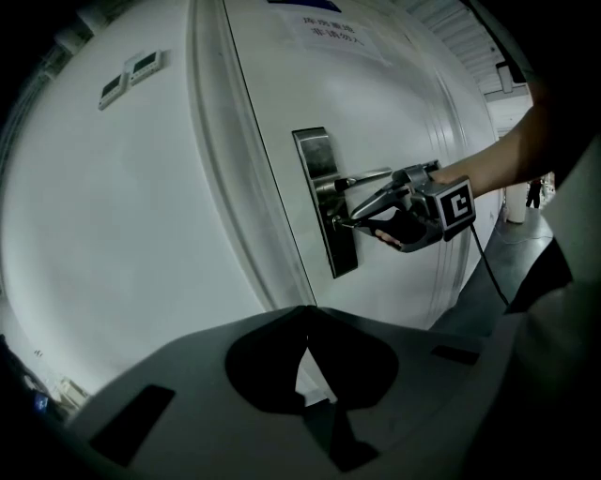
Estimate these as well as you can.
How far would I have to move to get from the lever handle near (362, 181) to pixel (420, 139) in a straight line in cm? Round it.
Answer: 38 cm
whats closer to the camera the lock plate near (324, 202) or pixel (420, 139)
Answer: The lock plate near (324, 202)
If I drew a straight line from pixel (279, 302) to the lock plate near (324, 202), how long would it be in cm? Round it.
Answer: 23 cm
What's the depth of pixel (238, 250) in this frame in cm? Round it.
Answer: 24 cm
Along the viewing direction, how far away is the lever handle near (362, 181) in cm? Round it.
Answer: 23 cm
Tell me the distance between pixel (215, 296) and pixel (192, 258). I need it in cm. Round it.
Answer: 9 cm
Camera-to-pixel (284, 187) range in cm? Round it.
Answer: 26 cm
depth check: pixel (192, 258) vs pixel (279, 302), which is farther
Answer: Pixel (279, 302)
